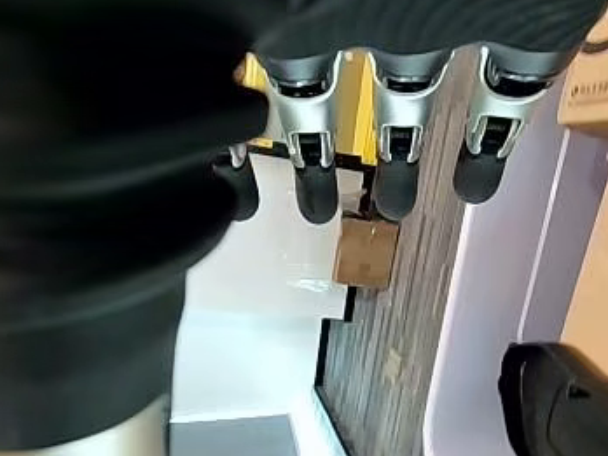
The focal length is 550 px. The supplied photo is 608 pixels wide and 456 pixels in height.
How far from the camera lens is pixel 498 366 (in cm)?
47.7

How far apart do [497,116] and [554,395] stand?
32.7 centimetres

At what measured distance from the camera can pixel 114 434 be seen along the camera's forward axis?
0.217ft

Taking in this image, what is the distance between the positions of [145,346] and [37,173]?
2.2 centimetres

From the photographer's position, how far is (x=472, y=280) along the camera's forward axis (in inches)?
18.46

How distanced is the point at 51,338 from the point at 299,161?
12.8cm

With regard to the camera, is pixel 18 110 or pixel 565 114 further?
pixel 565 114

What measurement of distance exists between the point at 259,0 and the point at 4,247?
35 mm

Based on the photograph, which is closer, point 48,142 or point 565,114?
point 48,142

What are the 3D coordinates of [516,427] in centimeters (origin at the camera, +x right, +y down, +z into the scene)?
(18.0, 16.9, 43.8)

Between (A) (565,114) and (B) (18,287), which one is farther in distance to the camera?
(A) (565,114)

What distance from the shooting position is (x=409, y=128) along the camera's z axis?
6.20 inches

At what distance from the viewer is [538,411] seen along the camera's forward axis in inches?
16.03

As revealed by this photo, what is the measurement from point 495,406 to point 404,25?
472mm

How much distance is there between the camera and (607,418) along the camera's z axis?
13.00 inches

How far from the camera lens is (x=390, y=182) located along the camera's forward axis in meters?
0.181

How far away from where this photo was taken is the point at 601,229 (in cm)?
39.8

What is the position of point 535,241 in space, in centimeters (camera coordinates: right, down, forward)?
(20.0, 1.1, 45.8)

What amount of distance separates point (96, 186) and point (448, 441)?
49.4cm

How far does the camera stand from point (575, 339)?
404 millimetres

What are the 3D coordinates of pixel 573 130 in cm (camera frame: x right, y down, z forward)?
(21.4, -7.8, 42.8)
